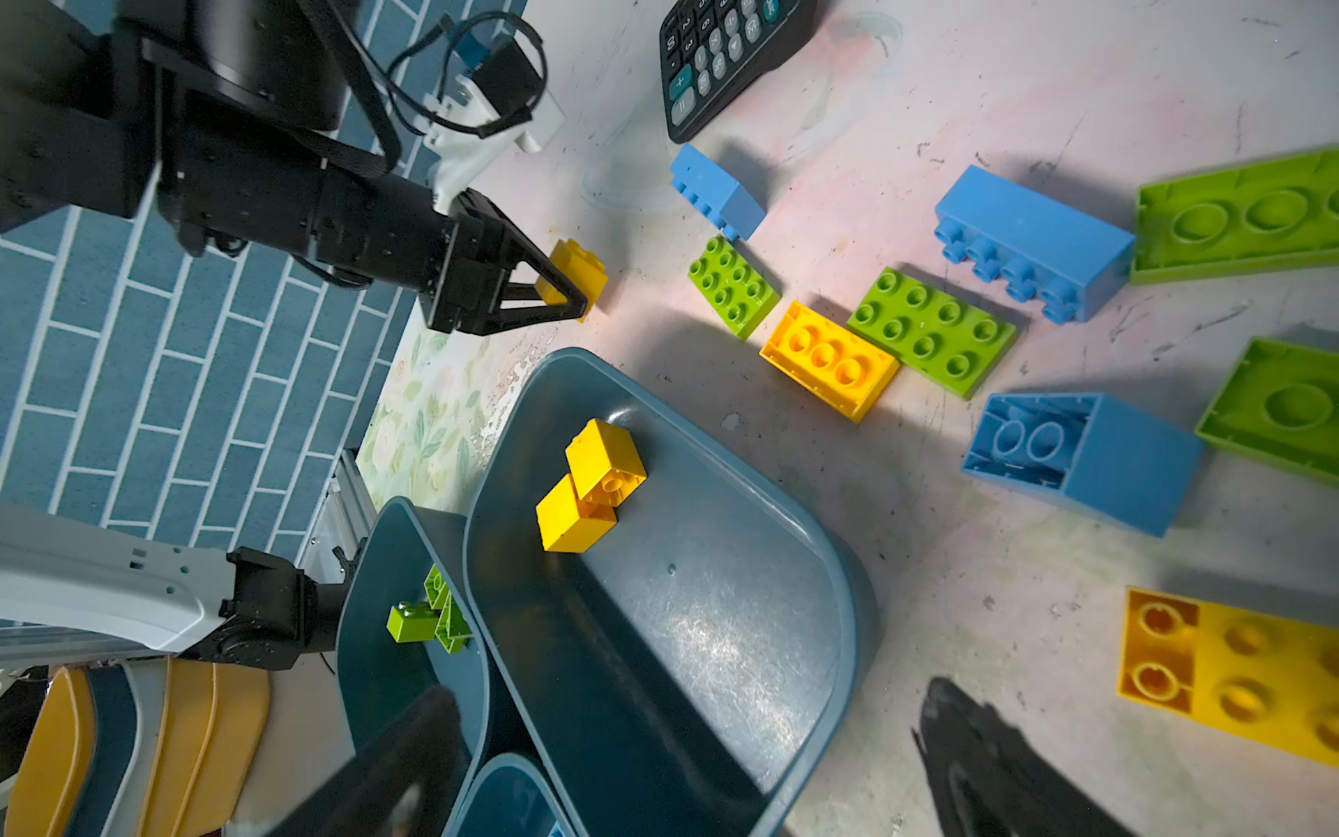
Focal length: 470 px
toward the yellow plate-like lego located at 1183,675, the camera-relative depth direction for the small lime green lego located at 736,291: closer
In order to be centred horizontally, the yellow plate-like lego located at 1183,675 would have to be shifted to the left.
Since the yellow plate-like lego located at 1183,675 won't move, the black calculator must go to the right in the image to meet it.
